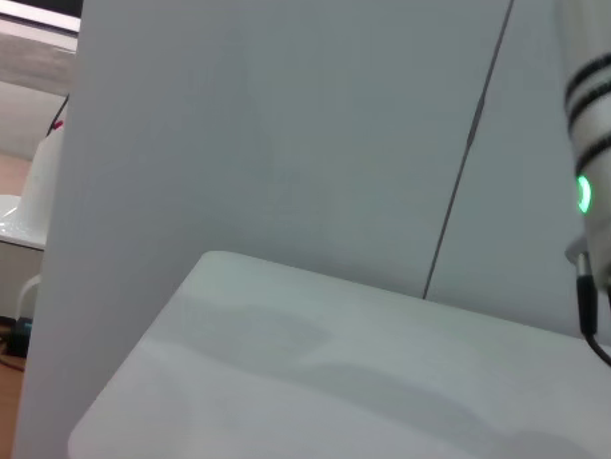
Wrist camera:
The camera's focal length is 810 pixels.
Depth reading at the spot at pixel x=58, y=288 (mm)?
approx. 846 millimetres
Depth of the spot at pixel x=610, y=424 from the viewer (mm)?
approx. 604 millimetres
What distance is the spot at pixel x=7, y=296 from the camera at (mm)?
approx. 2140 millimetres
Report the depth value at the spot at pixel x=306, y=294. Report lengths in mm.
approx. 724 millimetres
